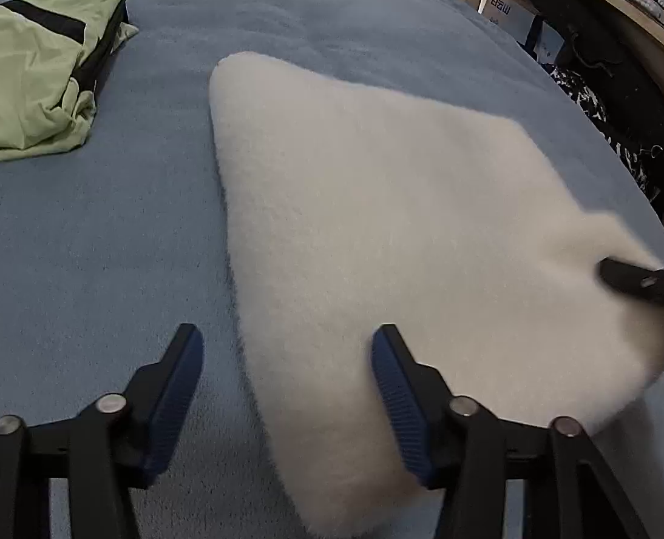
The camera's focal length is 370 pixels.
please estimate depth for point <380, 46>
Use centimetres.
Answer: 44.1
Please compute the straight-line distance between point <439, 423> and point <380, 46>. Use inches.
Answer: 19.5
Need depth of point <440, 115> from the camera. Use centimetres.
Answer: 28.9
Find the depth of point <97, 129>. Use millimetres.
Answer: 245
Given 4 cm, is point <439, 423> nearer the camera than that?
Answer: No
